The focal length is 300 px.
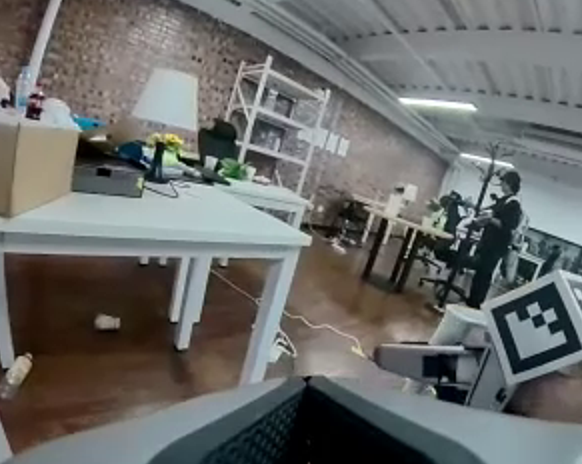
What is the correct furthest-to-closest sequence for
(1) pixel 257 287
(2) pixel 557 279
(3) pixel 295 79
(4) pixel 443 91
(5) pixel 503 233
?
(4) pixel 443 91 > (3) pixel 295 79 > (5) pixel 503 233 > (1) pixel 257 287 > (2) pixel 557 279

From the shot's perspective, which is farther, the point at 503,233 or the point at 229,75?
the point at 229,75

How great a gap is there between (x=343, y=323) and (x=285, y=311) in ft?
1.380

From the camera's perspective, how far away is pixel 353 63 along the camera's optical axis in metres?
3.833

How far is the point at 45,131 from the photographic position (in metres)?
0.403

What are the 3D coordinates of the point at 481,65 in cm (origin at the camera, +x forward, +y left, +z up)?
(332.6, -252.0, 224.2)

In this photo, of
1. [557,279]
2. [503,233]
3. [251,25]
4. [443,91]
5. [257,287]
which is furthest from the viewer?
[443,91]

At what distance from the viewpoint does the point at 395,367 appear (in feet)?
0.833

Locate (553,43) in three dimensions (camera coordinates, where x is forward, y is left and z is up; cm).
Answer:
(208.0, -253.7, 185.8)

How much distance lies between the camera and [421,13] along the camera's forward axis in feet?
9.083

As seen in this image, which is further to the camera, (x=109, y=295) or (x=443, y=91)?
(x=443, y=91)

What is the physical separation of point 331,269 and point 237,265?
1125 mm

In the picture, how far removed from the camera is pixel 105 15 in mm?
2367

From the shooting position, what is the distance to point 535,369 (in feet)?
0.516

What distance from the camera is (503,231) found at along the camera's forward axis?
2827 millimetres

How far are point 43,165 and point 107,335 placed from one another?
1.073m

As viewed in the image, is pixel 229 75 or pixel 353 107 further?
pixel 353 107

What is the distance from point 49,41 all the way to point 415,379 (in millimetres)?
3620

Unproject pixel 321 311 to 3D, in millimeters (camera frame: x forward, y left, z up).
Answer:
(2125, -215, -570)

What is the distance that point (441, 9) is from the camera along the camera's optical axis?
2549 mm

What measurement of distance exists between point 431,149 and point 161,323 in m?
6.356

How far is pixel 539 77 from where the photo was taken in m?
2.928

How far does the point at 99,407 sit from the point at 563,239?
21.922ft
